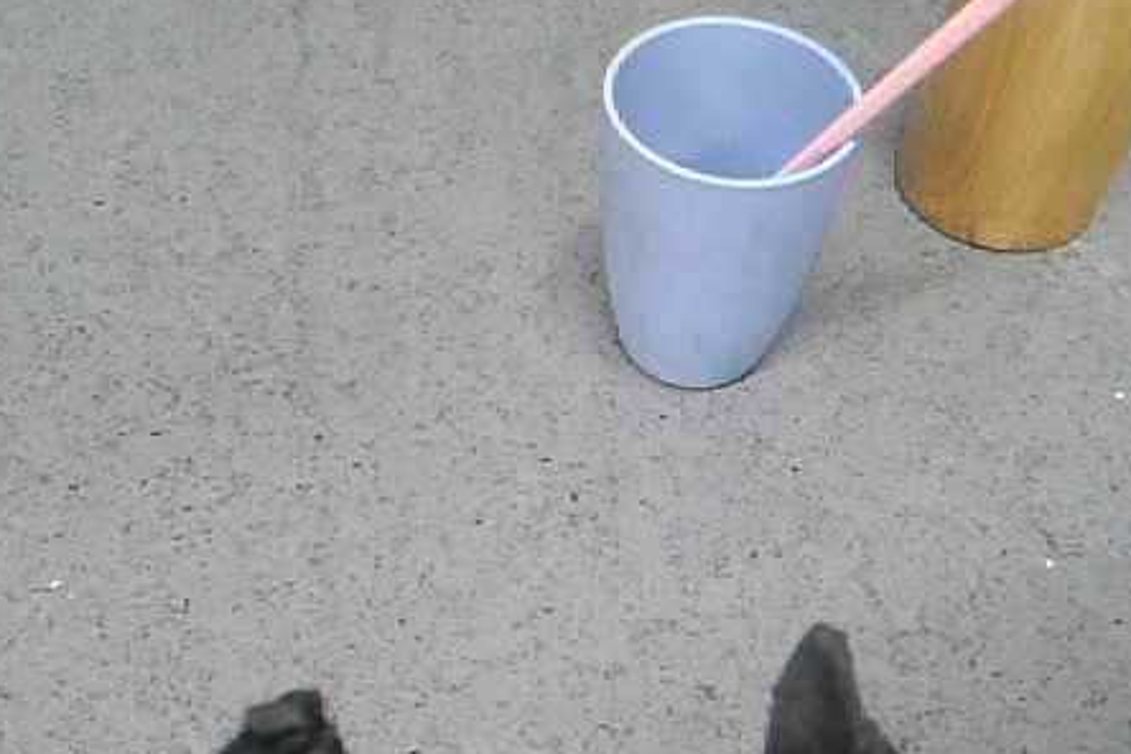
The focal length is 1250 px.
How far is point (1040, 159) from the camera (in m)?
0.457
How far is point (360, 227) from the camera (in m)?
0.487
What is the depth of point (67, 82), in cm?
52.9
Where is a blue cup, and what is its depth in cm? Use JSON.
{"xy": [717, 100], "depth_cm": 41.1}
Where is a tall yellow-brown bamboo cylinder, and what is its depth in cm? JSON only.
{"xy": [1022, 126], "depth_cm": 44.9}
